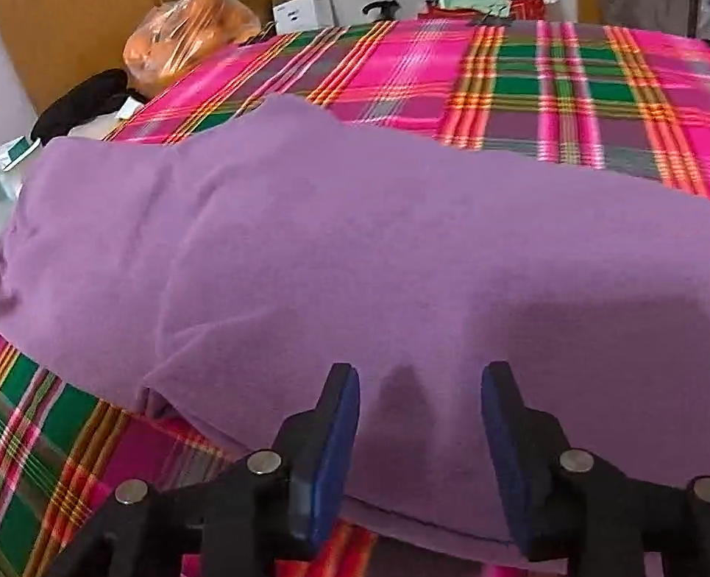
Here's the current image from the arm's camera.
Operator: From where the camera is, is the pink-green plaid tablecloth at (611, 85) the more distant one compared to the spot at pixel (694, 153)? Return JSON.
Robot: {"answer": true}
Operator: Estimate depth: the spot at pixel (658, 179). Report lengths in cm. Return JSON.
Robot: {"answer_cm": 21}
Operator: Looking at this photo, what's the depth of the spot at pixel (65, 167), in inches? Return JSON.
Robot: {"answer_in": 12}
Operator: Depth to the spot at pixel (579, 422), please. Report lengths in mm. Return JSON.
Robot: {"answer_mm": 129}
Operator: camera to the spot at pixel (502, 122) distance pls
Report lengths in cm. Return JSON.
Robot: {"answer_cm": 28}
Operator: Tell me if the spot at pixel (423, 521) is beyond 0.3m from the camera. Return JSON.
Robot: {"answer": false}
